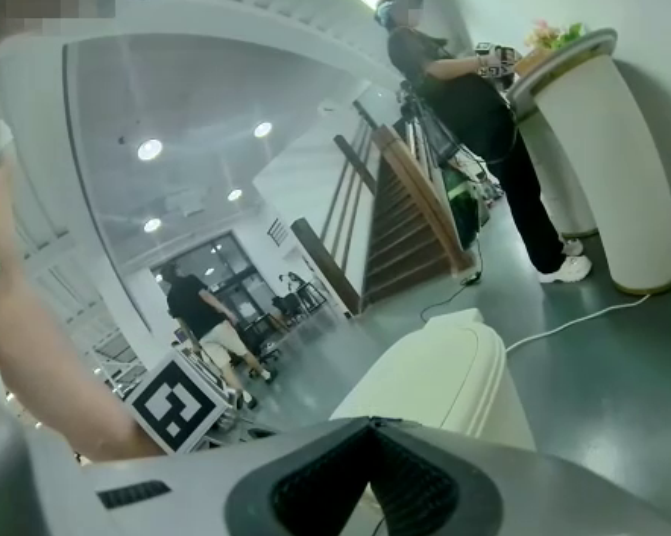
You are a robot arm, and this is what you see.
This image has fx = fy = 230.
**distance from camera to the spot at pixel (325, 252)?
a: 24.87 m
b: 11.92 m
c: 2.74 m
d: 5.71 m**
c

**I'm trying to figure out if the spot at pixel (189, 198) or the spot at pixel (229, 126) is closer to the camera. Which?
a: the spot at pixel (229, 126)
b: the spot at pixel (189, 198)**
a

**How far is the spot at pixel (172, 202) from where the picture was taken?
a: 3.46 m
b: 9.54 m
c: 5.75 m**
c

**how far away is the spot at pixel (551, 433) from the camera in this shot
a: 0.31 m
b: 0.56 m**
a

